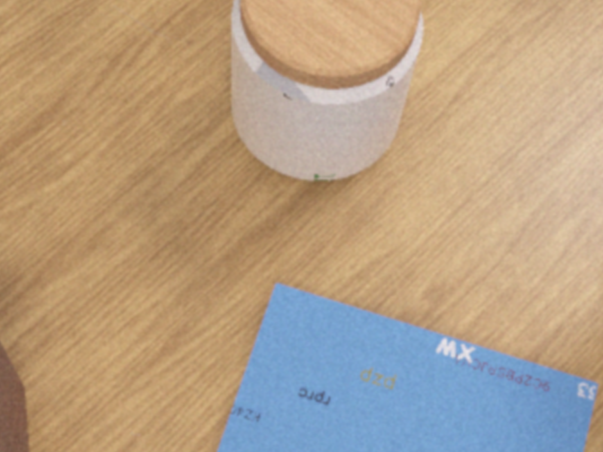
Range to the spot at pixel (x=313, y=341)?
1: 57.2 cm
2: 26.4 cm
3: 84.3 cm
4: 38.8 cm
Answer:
1
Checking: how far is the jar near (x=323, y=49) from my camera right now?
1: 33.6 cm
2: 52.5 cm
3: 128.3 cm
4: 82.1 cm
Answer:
2
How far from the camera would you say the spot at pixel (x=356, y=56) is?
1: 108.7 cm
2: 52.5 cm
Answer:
2
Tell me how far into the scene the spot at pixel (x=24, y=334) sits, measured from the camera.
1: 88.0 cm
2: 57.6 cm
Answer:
2
